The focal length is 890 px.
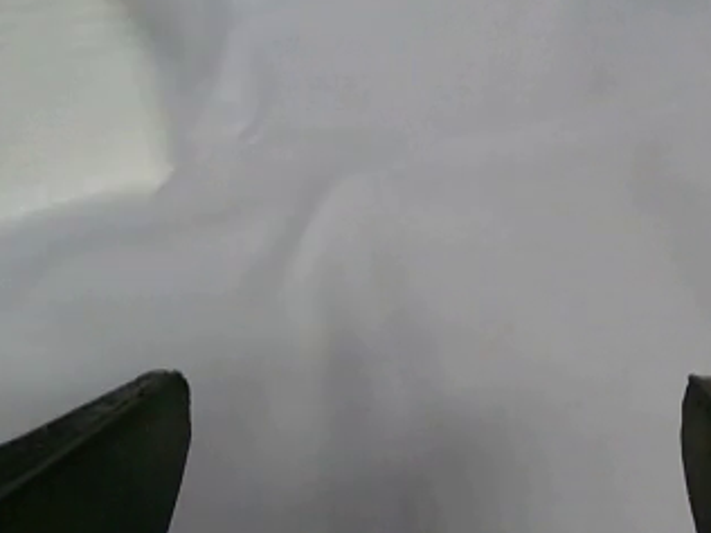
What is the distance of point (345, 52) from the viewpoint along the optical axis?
0.233 metres

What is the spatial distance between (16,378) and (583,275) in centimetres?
14.4

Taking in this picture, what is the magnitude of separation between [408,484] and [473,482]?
1.8 centimetres

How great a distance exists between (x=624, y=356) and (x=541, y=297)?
0.029m

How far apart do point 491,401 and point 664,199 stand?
0.253 feet

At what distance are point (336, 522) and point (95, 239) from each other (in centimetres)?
9.0

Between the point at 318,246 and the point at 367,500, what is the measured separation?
66mm

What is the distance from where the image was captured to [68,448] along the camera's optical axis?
11.2 centimetres

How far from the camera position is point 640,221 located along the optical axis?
0.243m

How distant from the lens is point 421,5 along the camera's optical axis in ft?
0.778

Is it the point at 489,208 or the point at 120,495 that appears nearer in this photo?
the point at 120,495

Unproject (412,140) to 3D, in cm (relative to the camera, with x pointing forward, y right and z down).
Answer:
(23.3, 1.5, -3.3)

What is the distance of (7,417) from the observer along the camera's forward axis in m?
0.211

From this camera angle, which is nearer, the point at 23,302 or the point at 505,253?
the point at 23,302

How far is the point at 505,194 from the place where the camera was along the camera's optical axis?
0.776 feet

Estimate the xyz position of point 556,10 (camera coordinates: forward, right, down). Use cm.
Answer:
(24.4, 5.6, -7.2)

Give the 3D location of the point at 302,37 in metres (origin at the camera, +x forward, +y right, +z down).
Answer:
(0.231, -0.013, -0.059)

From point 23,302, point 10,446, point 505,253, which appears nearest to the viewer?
point 10,446

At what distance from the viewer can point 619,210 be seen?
242 millimetres

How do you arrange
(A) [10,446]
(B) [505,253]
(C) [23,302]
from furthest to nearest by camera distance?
1. (B) [505,253]
2. (C) [23,302]
3. (A) [10,446]

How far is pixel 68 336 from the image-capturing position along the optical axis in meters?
0.215

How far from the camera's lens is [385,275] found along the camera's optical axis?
0.229m
